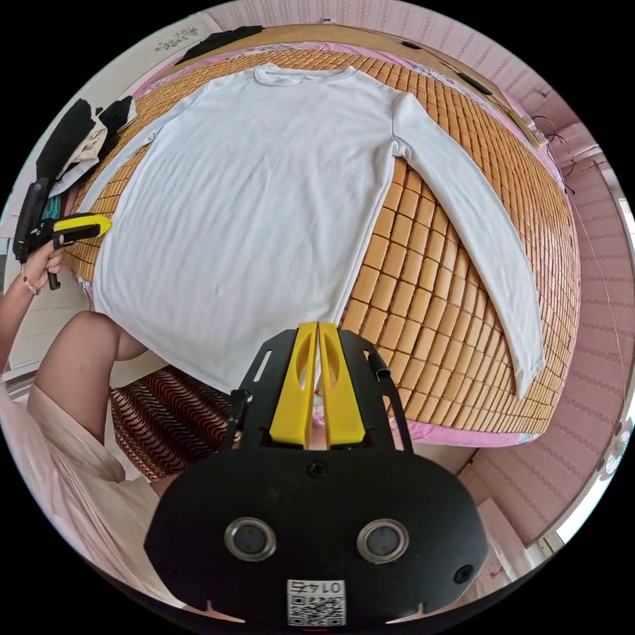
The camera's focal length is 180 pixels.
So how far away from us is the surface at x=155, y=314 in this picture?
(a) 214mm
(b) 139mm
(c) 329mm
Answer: a
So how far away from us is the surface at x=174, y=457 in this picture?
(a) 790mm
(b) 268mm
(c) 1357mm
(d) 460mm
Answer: b
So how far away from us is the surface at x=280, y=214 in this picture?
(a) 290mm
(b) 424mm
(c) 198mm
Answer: c
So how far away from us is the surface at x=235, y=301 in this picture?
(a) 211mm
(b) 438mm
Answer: a
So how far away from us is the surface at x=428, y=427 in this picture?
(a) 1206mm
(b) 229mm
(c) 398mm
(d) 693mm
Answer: b
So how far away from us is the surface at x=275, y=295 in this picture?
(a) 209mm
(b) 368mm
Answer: a
